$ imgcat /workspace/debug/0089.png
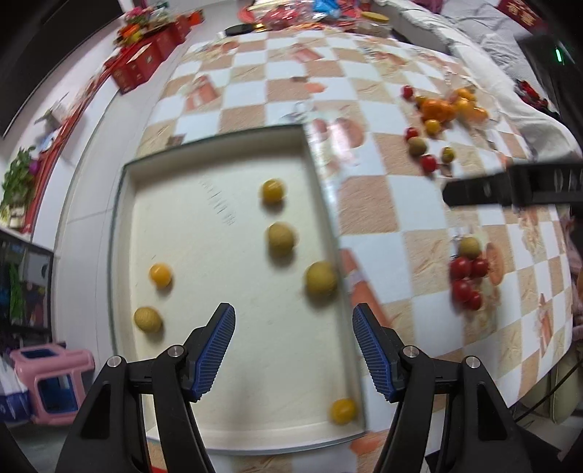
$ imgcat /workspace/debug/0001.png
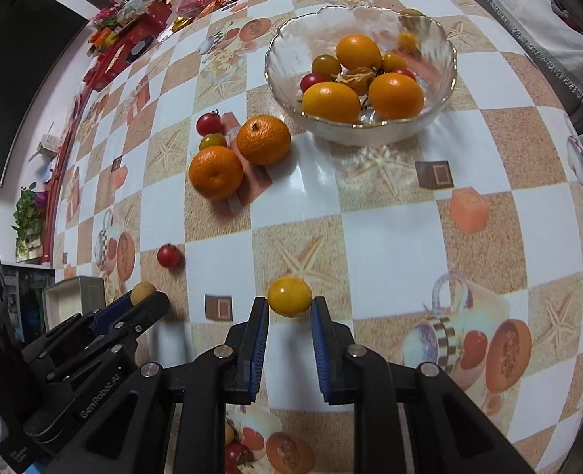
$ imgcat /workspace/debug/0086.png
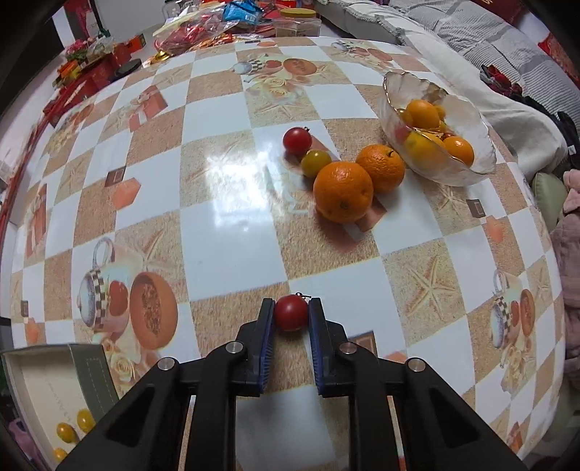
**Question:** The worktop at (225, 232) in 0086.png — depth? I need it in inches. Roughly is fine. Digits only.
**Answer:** 6

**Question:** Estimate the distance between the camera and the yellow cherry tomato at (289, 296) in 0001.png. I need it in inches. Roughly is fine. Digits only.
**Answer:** 5

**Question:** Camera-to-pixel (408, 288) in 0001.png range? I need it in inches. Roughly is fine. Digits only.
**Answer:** 5

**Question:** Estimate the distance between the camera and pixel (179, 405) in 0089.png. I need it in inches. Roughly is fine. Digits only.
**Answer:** 2

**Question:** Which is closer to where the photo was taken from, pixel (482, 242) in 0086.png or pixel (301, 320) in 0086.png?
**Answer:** pixel (301, 320) in 0086.png

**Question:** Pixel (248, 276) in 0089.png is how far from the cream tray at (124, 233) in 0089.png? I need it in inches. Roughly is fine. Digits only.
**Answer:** 6

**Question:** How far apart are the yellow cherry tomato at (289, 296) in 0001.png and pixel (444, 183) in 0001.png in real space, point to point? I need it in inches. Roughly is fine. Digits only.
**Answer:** 5

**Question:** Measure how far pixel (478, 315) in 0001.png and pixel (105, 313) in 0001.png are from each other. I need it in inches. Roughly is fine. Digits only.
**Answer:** 10

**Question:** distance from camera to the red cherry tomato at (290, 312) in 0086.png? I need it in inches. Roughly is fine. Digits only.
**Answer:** 4

